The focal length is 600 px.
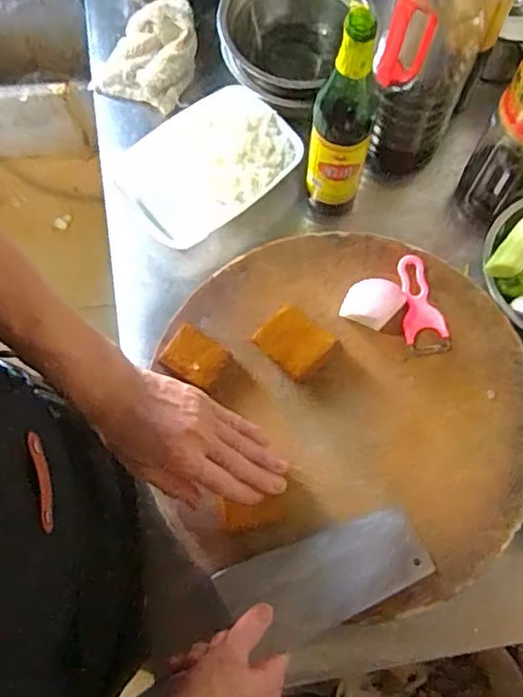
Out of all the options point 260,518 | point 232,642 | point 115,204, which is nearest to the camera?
point 232,642

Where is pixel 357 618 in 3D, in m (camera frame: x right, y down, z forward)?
(0.087, 0.245, 0.526)

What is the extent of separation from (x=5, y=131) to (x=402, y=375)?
146.4 centimetres

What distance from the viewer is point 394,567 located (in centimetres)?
53.3

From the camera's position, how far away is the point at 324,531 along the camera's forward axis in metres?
0.548

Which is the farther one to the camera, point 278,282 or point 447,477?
point 278,282

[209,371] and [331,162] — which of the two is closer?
[209,371]

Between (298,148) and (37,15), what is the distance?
1.431m

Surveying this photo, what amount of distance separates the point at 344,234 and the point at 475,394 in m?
0.217

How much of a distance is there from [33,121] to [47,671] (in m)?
1.537

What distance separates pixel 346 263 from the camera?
64.0 cm

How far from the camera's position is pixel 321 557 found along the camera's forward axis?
0.537 meters

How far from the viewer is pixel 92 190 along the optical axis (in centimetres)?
172.1

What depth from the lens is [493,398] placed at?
0.593 m

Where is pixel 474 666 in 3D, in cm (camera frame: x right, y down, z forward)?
(40.7, 60.7, 108.8)

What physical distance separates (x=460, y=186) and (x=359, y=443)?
0.360 m

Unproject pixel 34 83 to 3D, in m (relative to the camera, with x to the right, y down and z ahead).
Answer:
(-0.562, -0.653, 1.597)

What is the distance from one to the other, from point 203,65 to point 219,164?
13.4cm

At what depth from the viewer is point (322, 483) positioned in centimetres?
56.8

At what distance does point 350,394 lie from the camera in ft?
1.967

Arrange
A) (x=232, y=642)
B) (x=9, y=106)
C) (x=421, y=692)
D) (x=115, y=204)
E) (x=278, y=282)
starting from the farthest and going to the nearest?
(x=9, y=106), (x=421, y=692), (x=115, y=204), (x=278, y=282), (x=232, y=642)

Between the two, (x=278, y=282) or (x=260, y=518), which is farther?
(x=278, y=282)

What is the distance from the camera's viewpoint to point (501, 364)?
1.975 ft
